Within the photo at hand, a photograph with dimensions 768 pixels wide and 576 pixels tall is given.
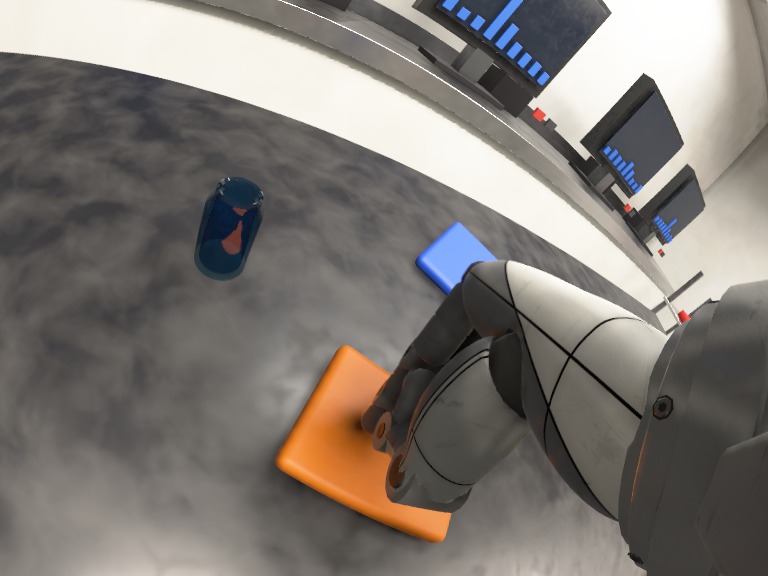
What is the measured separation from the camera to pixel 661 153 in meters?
1.219

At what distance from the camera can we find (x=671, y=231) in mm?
1753

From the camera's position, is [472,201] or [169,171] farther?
[472,201]

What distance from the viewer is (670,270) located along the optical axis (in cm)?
263.5

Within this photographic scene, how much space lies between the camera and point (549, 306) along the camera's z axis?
0.078 meters

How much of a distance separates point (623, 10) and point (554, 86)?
2.259ft

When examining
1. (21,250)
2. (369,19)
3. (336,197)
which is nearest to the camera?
(21,250)

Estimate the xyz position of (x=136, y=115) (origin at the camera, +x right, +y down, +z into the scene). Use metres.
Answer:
(-0.239, -0.166, 0.237)

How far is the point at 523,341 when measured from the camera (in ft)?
0.256

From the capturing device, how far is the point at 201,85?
66.3cm

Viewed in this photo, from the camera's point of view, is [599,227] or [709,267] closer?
[599,227]

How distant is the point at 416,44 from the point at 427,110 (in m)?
0.724

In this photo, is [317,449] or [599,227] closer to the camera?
[317,449]

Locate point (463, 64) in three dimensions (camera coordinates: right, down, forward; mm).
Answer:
(255, -718, 911)

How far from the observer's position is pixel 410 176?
1.487ft

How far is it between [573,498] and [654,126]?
1.655 metres

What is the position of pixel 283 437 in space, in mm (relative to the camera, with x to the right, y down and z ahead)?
(-54, 80, 164)

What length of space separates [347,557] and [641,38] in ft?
8.184

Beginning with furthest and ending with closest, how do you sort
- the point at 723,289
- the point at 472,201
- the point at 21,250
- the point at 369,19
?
the point at 723,289
the point at 369,19
the point at 472,201
the point at 21,250

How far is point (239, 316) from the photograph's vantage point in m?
0.193

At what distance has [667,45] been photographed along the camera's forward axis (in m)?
1.217

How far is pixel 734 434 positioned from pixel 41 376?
0.227 m

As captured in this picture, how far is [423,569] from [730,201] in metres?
4.069
